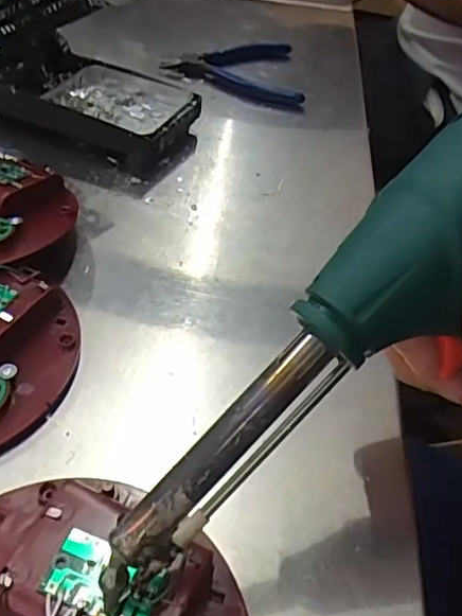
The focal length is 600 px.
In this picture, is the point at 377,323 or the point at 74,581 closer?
the point at 377,323

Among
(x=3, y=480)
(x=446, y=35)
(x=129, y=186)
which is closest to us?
(x=3, y=480)

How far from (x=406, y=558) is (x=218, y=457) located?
0.642 feet

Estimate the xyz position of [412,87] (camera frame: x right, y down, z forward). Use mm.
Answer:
(270, -327, 868)

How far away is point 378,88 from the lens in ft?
2.826

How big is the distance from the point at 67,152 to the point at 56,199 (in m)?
0.099

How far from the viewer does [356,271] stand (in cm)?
17.0

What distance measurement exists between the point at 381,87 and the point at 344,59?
0.304 m

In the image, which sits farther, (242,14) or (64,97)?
(242,14)

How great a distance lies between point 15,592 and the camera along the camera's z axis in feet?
0.624

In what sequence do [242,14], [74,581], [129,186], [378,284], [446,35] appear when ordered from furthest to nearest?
[446,35], [242,14], [129,186], [74,581], [378,284]

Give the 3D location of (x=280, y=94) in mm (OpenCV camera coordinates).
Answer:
(42, -180, 493)

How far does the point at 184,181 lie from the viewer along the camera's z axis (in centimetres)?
39.4

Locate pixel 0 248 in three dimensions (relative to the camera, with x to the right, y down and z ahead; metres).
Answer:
(-0.113, -0.029, 0.292)

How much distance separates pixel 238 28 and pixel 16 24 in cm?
28.6

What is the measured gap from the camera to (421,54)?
847mm

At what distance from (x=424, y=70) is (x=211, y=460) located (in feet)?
2.735

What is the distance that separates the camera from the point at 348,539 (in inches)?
12.56

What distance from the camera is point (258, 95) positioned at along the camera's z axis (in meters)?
0.492

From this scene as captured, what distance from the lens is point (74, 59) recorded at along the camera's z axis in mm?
452

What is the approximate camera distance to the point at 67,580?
0.627ft

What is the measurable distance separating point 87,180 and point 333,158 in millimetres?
178
